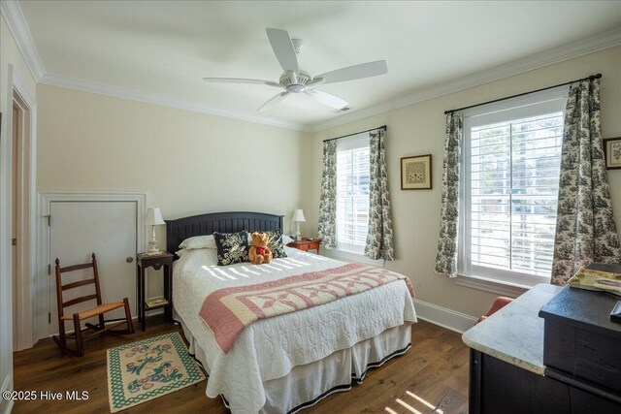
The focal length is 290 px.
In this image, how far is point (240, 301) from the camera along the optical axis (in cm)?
201

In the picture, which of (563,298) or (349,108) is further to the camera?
(349,108)

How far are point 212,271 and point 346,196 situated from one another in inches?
91.6

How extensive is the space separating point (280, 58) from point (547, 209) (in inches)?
100

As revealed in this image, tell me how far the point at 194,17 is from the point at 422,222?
9.72 ft

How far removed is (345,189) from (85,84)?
3397 mm

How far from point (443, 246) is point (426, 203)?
56cm

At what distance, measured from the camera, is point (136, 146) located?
3.38 metres

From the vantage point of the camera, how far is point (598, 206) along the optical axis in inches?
86.2

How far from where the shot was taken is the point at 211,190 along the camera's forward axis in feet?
12.8

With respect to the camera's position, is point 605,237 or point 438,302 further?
point 438,302

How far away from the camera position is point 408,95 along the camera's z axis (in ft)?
11.4

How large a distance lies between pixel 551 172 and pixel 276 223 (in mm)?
3300

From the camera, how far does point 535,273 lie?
257cm

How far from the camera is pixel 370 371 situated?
7.78ft

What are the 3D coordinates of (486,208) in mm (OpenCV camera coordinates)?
(1761, 19, 2873)

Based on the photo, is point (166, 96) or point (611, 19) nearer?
point (611, 19)

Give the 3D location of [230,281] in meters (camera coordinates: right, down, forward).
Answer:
(-0.70, 0.66, 2.53)

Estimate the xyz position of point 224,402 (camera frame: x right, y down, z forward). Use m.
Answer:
(-0.58, 1.33, 1.95)

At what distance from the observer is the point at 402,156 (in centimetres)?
360

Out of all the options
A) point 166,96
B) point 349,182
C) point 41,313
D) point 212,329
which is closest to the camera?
point 212,329

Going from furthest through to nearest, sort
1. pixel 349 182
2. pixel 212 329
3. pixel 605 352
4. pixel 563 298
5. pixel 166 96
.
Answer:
pixel 349 182
pixel 166 96
pixel 212 329
pixel 563 298
pixel 605 352

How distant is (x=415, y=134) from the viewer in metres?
3.46
